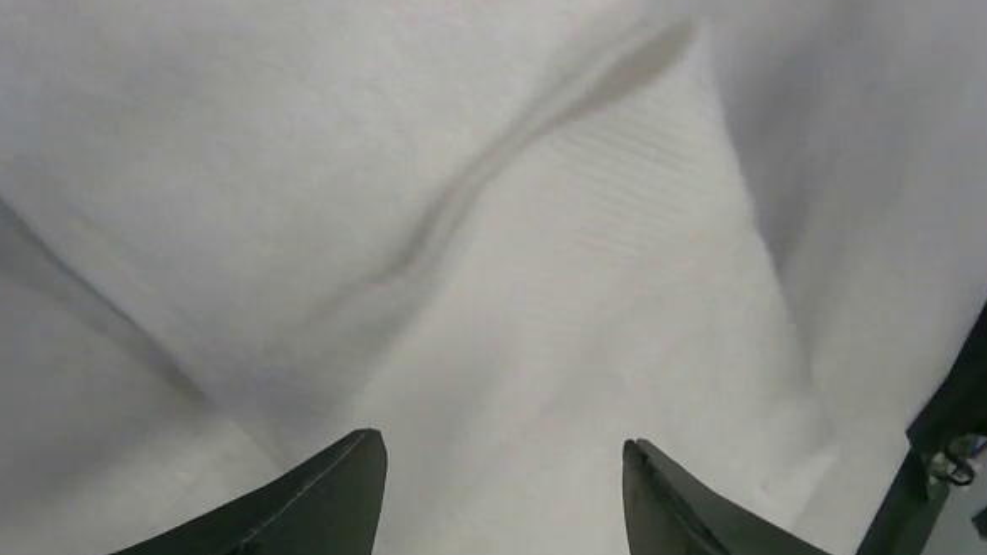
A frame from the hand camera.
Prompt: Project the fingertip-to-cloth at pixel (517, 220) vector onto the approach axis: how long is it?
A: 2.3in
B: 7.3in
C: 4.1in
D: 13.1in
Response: C

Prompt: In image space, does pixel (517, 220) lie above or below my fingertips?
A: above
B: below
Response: A

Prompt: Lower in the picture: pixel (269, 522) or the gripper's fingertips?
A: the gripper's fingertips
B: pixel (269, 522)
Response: B

